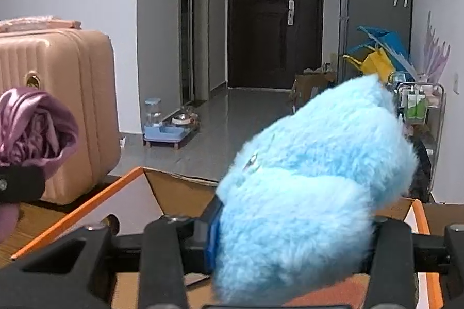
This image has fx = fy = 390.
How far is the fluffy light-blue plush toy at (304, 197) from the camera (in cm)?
10.7
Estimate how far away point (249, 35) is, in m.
4.810
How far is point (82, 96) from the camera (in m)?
0.457
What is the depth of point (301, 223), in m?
0.092
